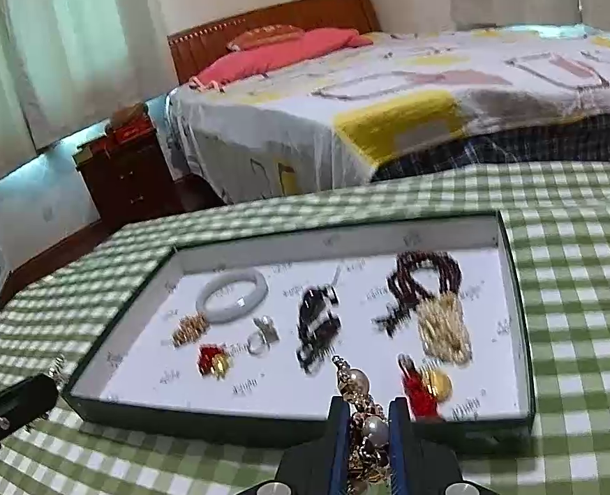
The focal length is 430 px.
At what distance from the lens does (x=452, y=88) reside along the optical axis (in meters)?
0.665

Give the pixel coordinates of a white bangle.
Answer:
(232, 291)

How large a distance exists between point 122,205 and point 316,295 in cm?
208.1

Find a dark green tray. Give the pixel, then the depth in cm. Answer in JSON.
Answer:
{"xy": [518, 302], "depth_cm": 23.5}

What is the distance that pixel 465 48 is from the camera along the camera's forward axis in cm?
124.9

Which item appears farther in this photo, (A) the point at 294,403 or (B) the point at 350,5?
(B) the point at 350,5

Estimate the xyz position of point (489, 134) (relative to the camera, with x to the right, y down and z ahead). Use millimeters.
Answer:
(310, -204, 680)

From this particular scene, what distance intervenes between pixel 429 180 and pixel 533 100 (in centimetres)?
38.1

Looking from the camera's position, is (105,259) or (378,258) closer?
(378,258)

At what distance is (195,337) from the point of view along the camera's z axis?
0.351 m

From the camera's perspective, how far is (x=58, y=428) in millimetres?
302

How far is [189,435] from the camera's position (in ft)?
0.834

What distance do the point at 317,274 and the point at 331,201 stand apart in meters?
0.184

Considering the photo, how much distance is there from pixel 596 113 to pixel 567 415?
34.22 inches

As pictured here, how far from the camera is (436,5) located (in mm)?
2130

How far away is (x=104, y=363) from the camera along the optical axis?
1.100 feet

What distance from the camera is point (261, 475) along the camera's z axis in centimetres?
22.0

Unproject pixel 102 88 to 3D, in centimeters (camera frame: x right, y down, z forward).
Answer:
(-117.1, -92.9, 215.3)
